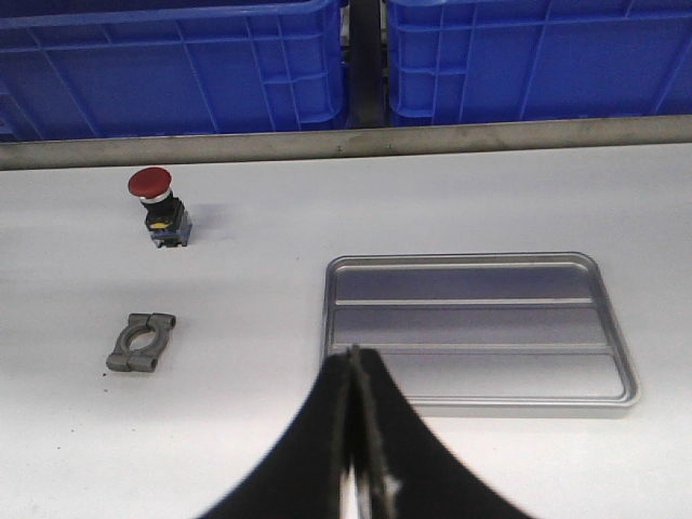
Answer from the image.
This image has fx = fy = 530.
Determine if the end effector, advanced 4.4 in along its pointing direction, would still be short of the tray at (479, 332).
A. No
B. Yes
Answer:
B. Yes
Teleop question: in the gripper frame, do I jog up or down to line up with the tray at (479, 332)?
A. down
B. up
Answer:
A. down
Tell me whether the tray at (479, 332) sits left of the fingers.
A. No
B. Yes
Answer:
A. No
